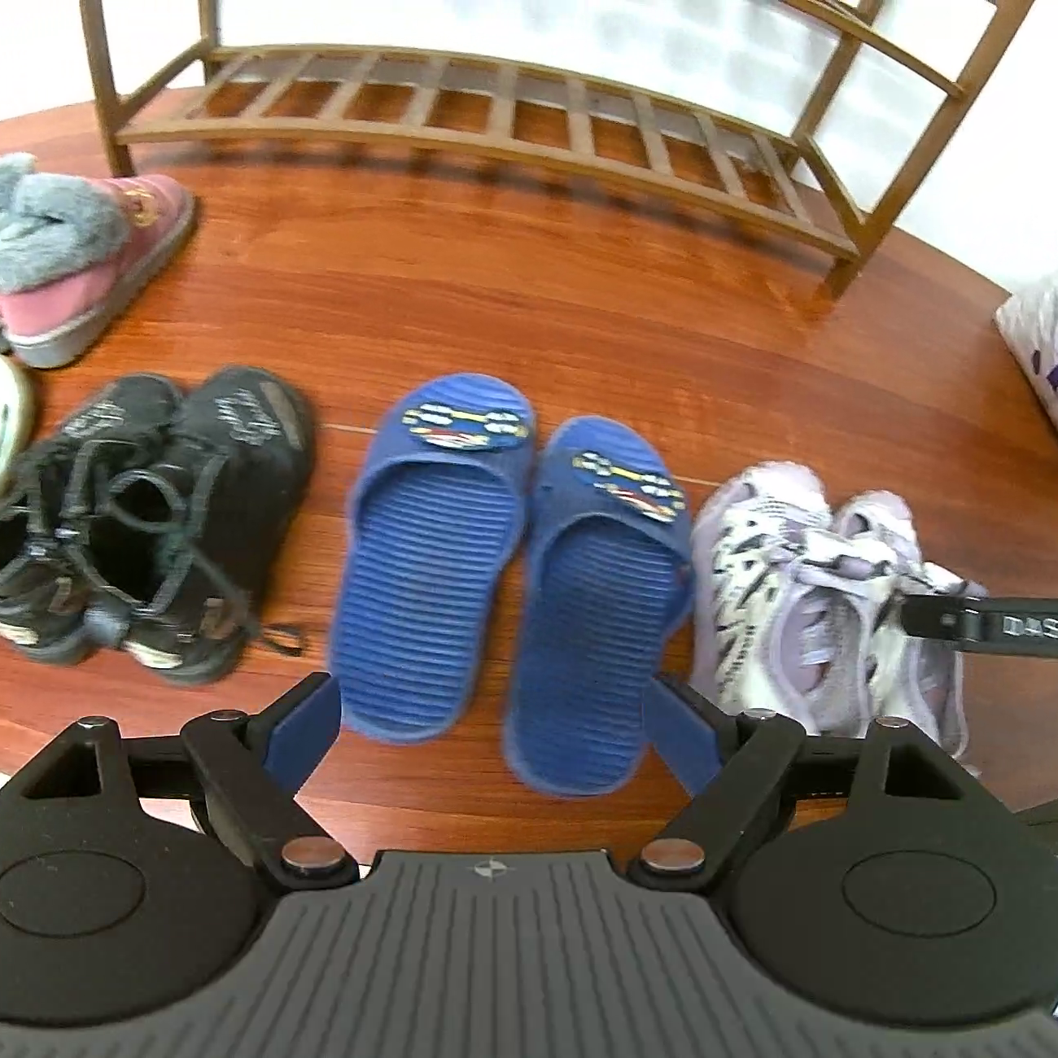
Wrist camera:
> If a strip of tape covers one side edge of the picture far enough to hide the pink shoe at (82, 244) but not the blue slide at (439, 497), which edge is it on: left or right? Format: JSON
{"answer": "left"}
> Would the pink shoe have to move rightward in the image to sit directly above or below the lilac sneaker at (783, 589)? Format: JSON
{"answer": "yes"}
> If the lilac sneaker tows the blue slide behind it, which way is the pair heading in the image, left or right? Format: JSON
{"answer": "right"}
